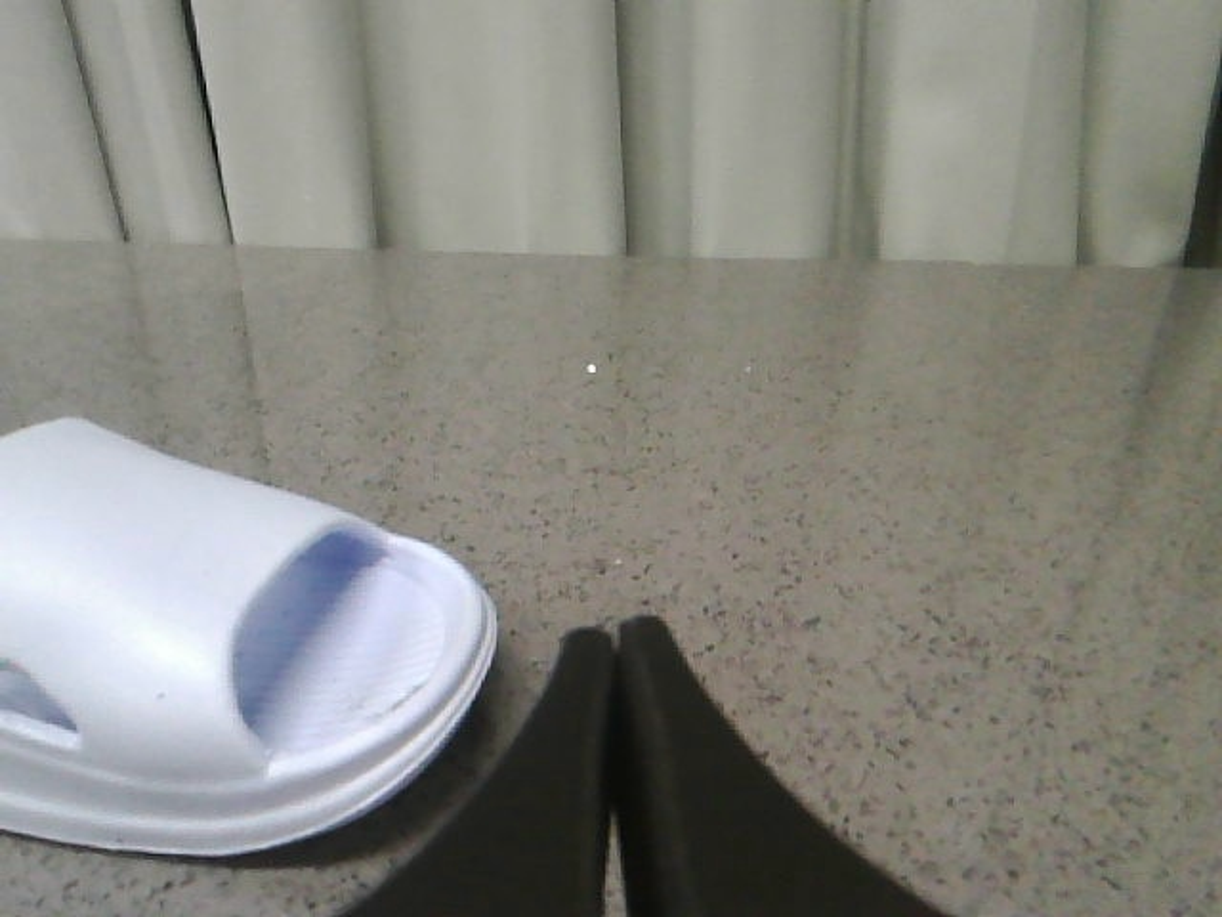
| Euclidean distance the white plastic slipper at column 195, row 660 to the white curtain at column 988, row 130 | 22.2 inches |
